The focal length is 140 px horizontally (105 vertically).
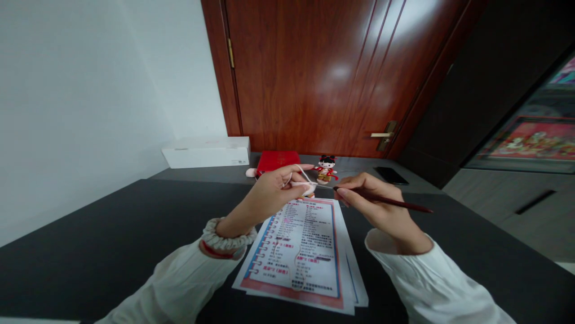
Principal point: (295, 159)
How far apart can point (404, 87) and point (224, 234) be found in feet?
3.280

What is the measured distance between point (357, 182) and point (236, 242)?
0.173 metres

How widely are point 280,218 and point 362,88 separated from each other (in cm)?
84.8

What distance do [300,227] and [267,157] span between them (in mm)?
385

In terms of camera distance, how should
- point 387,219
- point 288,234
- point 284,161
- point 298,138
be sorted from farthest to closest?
point 298,138 → point 284,161 → point 288,234 → point 387,219

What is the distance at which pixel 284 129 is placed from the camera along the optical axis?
851 millimetres

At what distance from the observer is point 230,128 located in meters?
0.841

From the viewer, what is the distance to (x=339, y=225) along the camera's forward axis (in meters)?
0.389

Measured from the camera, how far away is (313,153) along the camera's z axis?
3.090 ft

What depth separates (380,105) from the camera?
753 mm

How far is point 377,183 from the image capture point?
162 millimetres

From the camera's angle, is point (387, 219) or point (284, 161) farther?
point (284, 161)

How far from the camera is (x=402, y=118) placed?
771 mm

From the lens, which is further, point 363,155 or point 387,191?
point 363,155

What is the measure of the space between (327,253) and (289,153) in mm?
516

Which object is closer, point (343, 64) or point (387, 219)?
point (387, 219)

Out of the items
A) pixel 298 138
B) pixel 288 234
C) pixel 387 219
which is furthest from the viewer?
pixel 298 138

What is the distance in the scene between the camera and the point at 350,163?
0.871 metres

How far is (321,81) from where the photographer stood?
701 millimetres

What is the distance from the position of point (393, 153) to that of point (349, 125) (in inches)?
14.48

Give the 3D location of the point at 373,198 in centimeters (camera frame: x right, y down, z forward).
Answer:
(9.3, 6.1, 16.9)

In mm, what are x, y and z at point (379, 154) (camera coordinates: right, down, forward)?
(543, -41, 915)

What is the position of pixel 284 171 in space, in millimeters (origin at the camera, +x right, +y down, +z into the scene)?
(-15, 23, 206)
